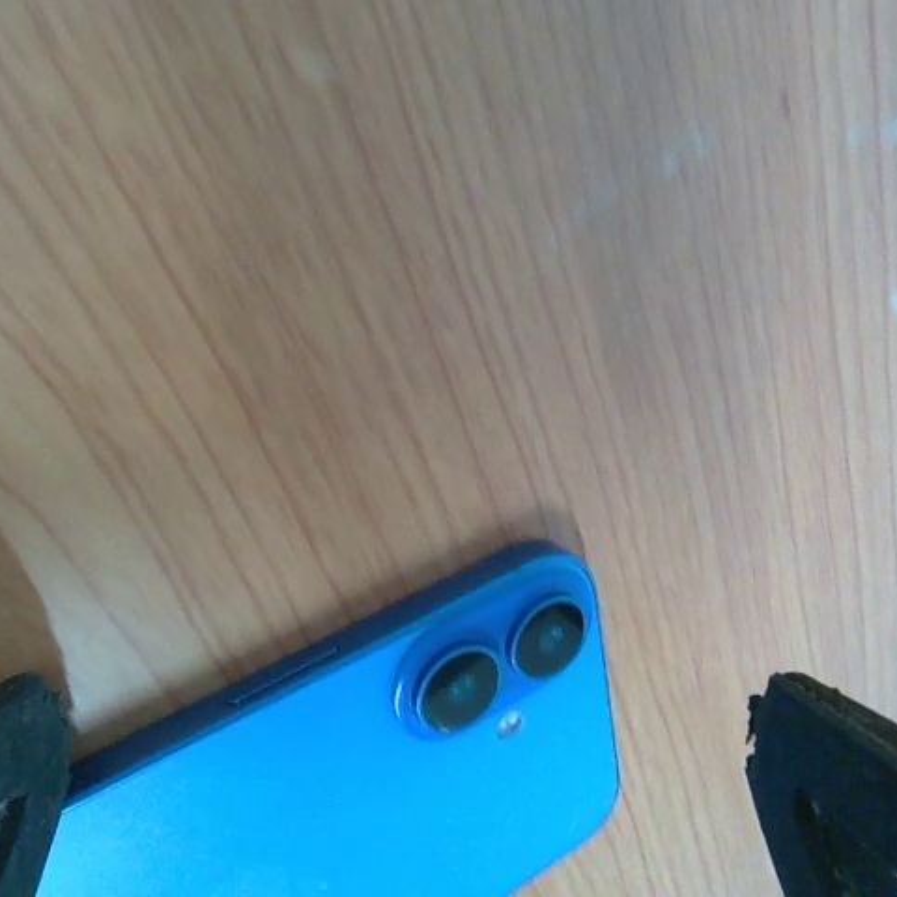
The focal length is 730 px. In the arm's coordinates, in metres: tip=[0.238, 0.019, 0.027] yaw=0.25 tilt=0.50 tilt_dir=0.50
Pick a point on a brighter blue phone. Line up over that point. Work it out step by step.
Brighter blue phone: at (367, 787)
Going straight down, the gripper lands at: (356, 658)
Gap right in the image ≈ 0.001 m
Gap up in the image ≈ -0.024 m
Image right, in the arm's axes = (cos(yaw), sin(yaw)) = (cos(0.25), sin(0.25)) = (0.969, 0.247)
Image up, in the arm's axes = (-sin(yaw), cos(yaw)) = (-0.247, 0.969)
Move = gap right × image right + gap up × image up = 0.001 × (0.969, 0.247) + (-0.024) × (-0.247, 0.969) = (0.007, -0.023) m
New position = tip + move = (0.238, 0.019) + (0.007, -0.023) = (0.245, -0.004) m
Distance to move = √(0.007² + (-0.023)²) = 0.024 m
Already lined up (within 0.02 m)? 0.024 ≥ 0.02, so no
